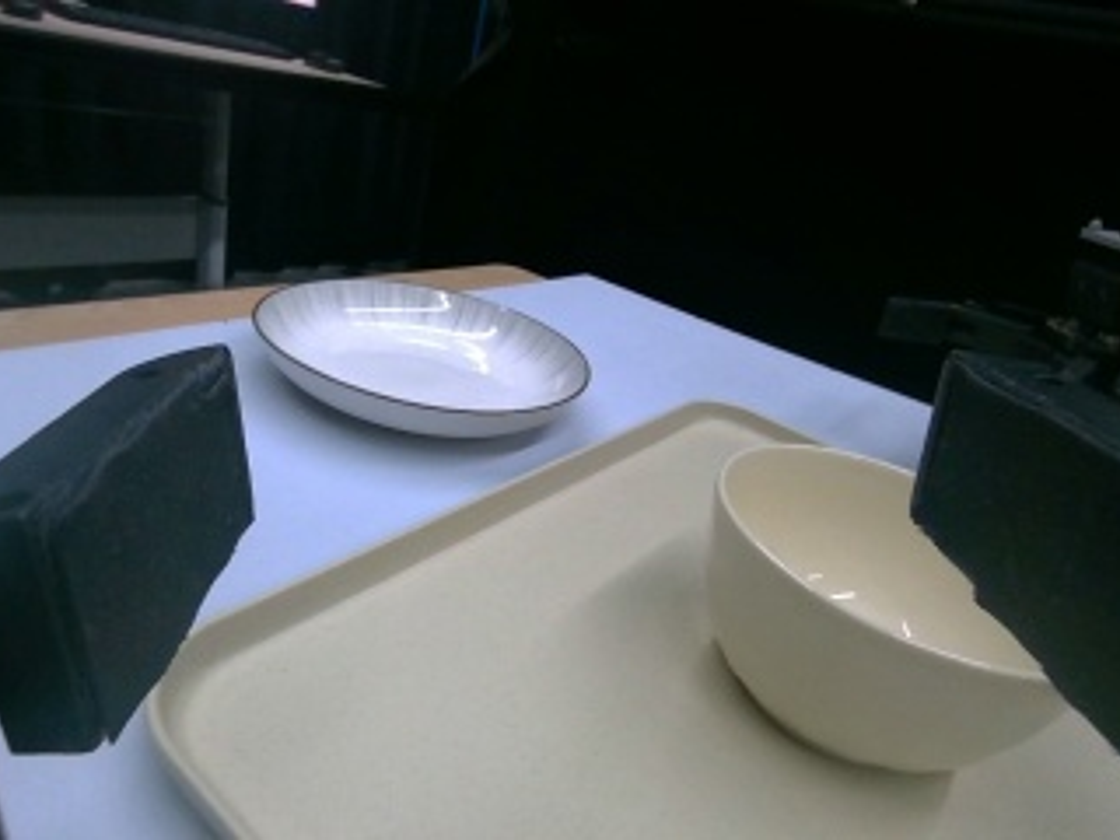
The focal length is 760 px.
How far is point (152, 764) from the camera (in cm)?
18.4
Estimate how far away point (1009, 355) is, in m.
0.425
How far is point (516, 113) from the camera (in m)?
1.274
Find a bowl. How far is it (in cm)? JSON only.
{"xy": [880, 666], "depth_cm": 19.6}
